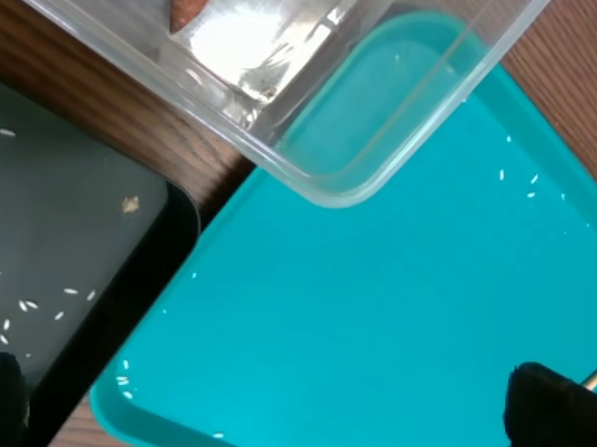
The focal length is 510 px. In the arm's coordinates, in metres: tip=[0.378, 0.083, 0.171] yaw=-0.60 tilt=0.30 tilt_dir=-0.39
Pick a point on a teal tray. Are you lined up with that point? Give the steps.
Teal tray: at (344, 325)
Where the gripper would land: (163, 140)
Offset right in the image ≈ 0.108 m
Offset up in the image ≈ -0.132 m
Image right, in the arm's axes = (cos(yaw), sin(yaw)) = (cos(-0.60), sin(-0.60)) = (0.825, -0.565)
Image up, in the arm's axes = (-sin(yaw), cos(yaw)) = (0.565, 0.825)
Move = offset right * image right + offset up * image up = 0.108 * (0.825, -0.565) + (-0.132) * (0.565, 0.825) = (0.015, -0.170) m
Target = tip + move = (0.378, 0.083) + (0.015, -0.170) = (0.393, -0.087) m
Length of the move = sqrt(0.015^2 + (-0.170)^2) = 0.171 m
Lined up (within 0.02 m)? 0.171 >= 0.02, so no
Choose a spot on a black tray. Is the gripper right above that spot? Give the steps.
Black tray: at (67, 241)
Where the gripper would land: (163, 140)
Offset right in the image ≈ -0.052 m
Offset up in the image ≈ -0.049 m
Image right, in the arm's axes = (cos(yaw), sin(yaw)) = (cos(-0.60), sin(-0.60)) = (0.825, -0.565)
Image up, in the arm's axes = (-sin(yaw), cos(yaw)) = (0.565, 0.825)
Move = offset right * image right + offset up * image up = -0.052 * (0.825, -0.565) + (-0.049) * (0.565, 0.825) = (-0.071, -0.011) m
Target = tip + move = (0.378, 0.083) + (-0.071, -0.011) = (0.307, 0.072) m
Length of the move = sqrt((-0.071)^2 + (-0.011)^2) = 0.072 m
Lined up (within 0.02 m)? 0.072 >= 0.02, so no
